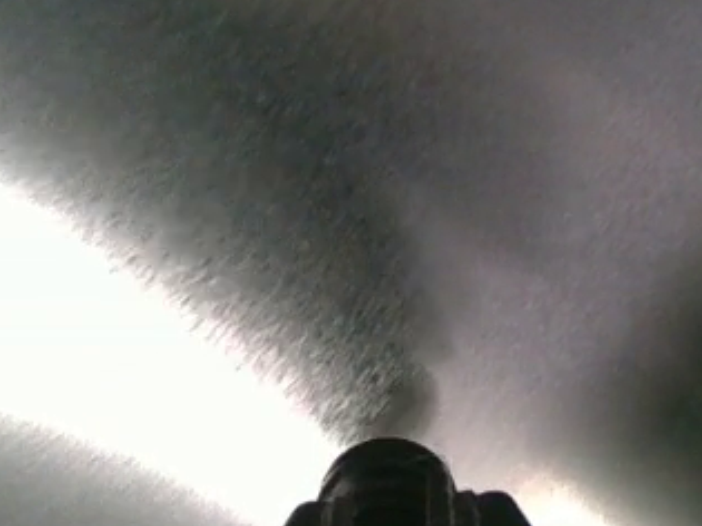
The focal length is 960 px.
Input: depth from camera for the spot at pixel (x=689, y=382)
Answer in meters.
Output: I'd estimate 0.116 meters.
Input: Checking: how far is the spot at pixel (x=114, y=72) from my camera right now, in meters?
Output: It's 0.098 meters away.
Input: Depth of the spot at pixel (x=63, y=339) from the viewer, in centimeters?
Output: Estimated at 11.1 centimeters.
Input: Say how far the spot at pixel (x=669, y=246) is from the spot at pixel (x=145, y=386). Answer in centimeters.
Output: Around 6.3 centimeters.
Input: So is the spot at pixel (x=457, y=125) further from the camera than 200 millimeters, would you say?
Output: no
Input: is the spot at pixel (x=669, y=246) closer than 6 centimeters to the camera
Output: no
